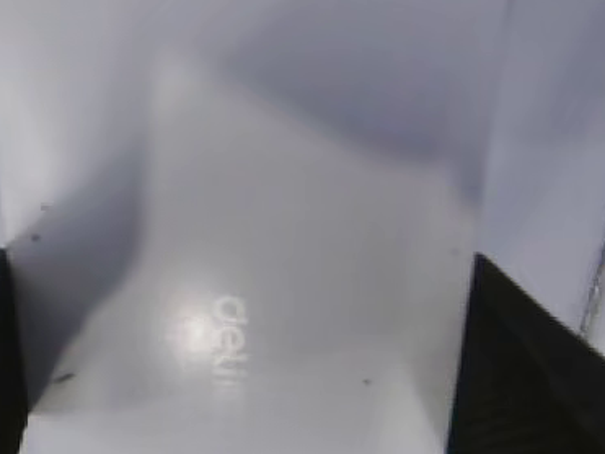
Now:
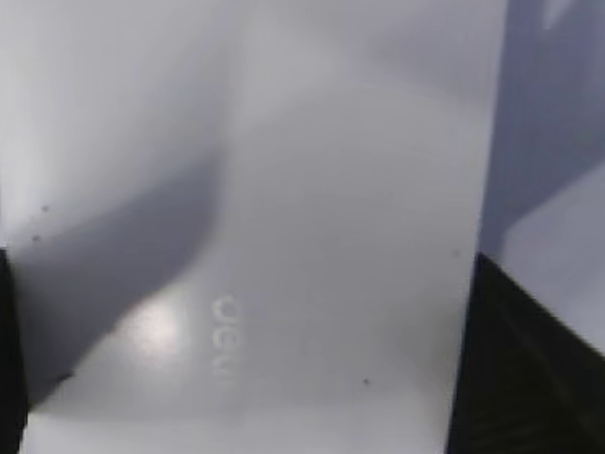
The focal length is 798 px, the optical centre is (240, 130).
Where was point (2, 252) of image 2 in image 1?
on the gripper
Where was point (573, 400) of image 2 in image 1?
on the gripper
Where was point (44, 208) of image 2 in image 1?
moved
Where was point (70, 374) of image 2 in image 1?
moved
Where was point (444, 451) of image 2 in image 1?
on the gripper
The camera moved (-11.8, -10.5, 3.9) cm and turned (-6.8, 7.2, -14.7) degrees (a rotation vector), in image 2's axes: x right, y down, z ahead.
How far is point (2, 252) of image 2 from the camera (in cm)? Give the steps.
In image 1: it moves with the camera, so can't triangulate
Depth ≈ 11.3 cm
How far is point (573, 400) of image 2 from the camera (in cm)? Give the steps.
In image 1: it moves with the camera, so can't triangulate
Depth ≈ 7.8 cm
